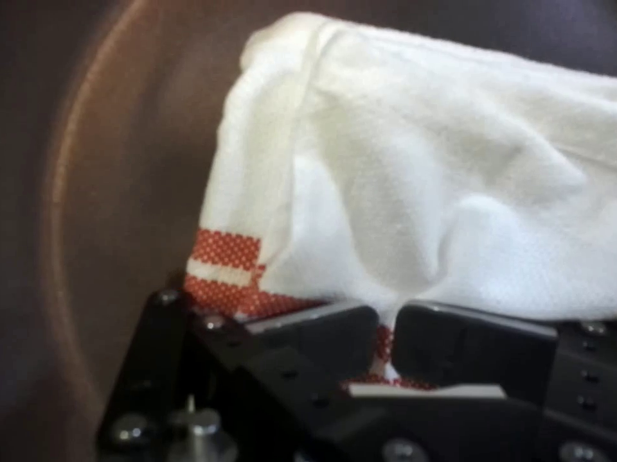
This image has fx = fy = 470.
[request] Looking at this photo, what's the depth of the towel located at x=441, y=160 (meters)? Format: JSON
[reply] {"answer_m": 0.131}
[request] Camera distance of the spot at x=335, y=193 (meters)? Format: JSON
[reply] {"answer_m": 0.134}
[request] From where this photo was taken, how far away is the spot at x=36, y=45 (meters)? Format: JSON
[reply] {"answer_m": 0.131}
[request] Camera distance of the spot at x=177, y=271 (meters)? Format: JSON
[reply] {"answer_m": 0.149}
